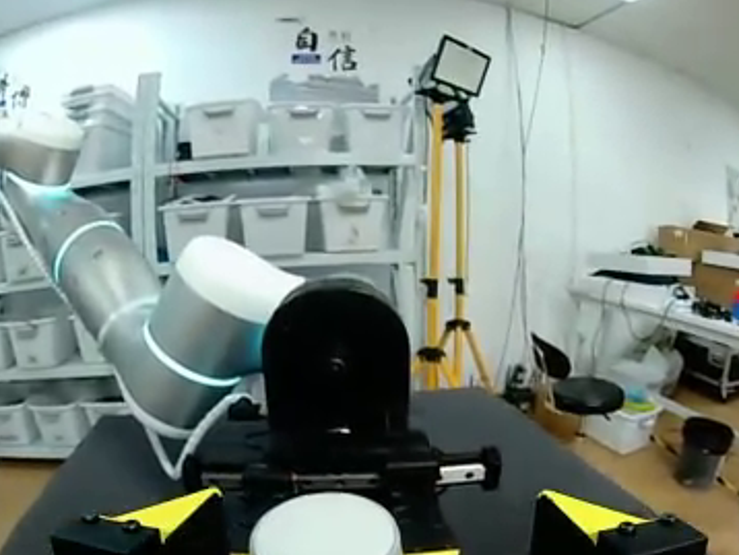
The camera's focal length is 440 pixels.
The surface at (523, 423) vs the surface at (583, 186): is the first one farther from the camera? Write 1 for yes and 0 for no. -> 0
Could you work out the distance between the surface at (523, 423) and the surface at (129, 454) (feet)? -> 1.9
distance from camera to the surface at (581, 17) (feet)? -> 7.6
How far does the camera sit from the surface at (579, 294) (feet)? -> 7.7
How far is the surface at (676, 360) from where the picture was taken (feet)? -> 8.1
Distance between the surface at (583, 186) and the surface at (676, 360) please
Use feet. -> 4.5
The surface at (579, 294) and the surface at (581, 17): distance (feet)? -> 6.2
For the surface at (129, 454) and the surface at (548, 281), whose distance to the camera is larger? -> surface at (548, 281)
